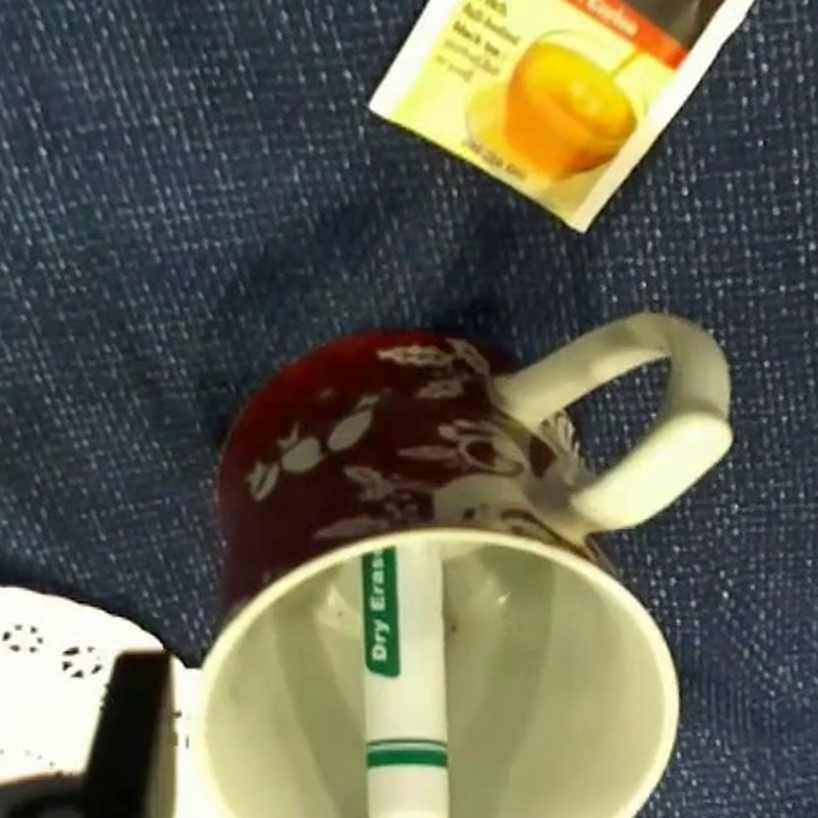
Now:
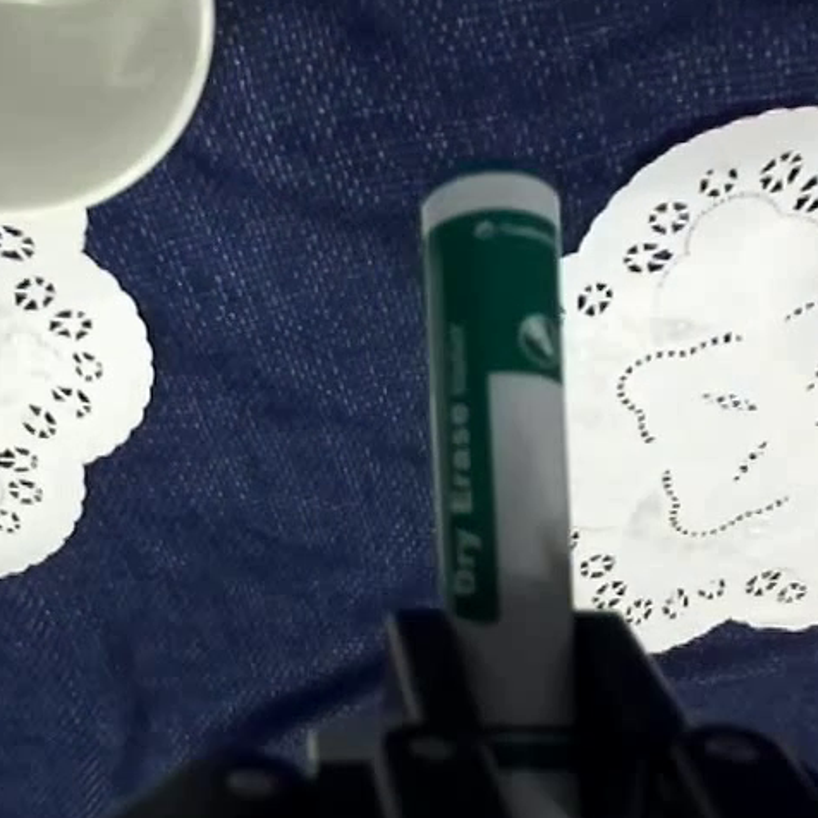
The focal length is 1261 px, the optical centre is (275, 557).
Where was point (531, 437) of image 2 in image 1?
moved
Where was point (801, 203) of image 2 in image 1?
out of view
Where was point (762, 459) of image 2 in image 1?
out of view
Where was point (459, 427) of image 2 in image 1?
moved
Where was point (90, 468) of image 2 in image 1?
out of view
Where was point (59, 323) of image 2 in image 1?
out of view
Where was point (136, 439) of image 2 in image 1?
out of view
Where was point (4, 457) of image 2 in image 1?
out of view
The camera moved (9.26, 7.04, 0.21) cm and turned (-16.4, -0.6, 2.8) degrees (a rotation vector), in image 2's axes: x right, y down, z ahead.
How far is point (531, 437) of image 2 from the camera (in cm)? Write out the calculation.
Match in image 1: it moved, so can't triangulate
Depth ≈ 16.5 cm
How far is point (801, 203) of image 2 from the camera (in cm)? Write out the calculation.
Match in image 1: out of view, so can't triangulate
Depth ≈ 38.4 cm
